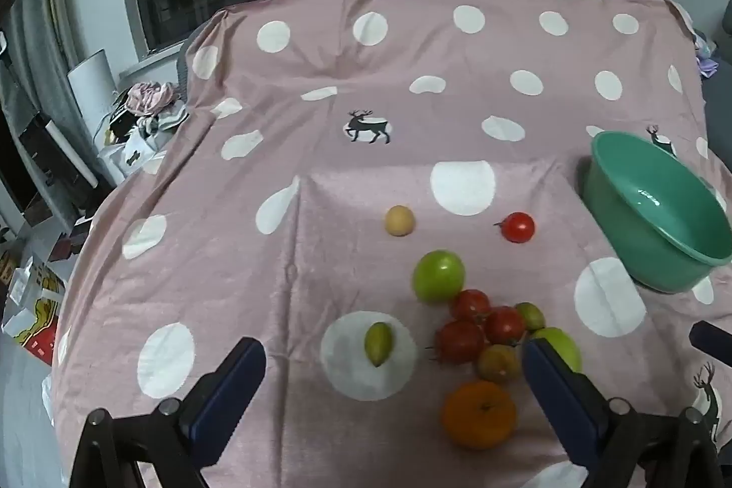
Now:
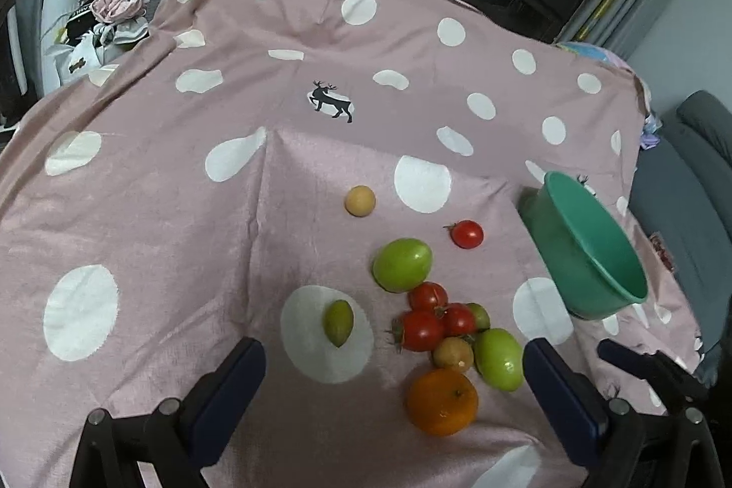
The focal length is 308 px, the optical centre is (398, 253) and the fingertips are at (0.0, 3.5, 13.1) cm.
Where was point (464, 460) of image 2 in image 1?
[503, 475]
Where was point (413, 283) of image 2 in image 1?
[448, 294]
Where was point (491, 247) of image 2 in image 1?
[546, 235]
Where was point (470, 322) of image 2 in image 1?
[516, 325]
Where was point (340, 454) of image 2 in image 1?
[376, 471]
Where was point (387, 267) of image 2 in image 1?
[420, 283]
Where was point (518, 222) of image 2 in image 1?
[575, 200]
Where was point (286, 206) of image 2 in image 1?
[324, 244]
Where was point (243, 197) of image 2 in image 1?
[282, 245]
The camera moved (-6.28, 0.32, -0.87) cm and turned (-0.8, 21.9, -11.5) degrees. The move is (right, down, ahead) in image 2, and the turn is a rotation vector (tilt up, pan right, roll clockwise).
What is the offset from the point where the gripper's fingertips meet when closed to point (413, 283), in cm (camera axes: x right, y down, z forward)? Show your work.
Same point in image 1: (448, 294)
Lens distortion: small
Corrected for the turn = (448, 294) rotated by (0.8, -21.9, 11.5) degrees = (321, 287)
Disparity in x = 321 - 413 = -92 px
Pixels from centre = 321 - 398 = -77 px
Depth = (focal length * move right - pixels from centre * move ahead) / disparity = (308 * (-6.28) - (-77) * (-0.87)) / (-92) = (-1934.24 - 66.99) / (-92) = -2001.23 / (-92) = 21.8 cm
Right of the camera = (x - centre x) * depth / focal length = (413 - 398) * 21.8 / 308 = 1.1 cm
Down from the camera = (y - centre y) * depth / focal length = (283 - 253) * 21.8 / 308 = 2.1 cm
Offset = (right, down, depth) - fingertips = (1.1, 2.1, 21.8) - (0.0, 3.5, 13.1) = (1.1, -1.4, 8.7) cm
Between the fingers? no
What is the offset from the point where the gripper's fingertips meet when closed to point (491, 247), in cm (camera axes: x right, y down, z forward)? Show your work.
Same point in image 1: (546, 235)
Lens distortion: too large to triangulate
Estimated depth: about 30.9 cm
Right of the camera: about 9.7 cm
Down from the camera: about -0.6 cm
Offset = (right, down, depth) - fingertips = (9.7, -0.6, 30.9) - (0.0, 3.5, 13.1) = (9.7, -4.1, 17.8) cm
Between the fingers? no
